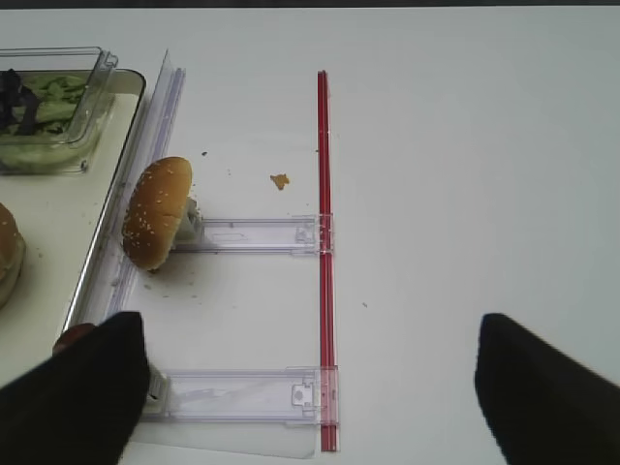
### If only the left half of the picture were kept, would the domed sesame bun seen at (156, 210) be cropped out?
No

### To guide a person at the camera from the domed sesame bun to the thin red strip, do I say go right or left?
Right

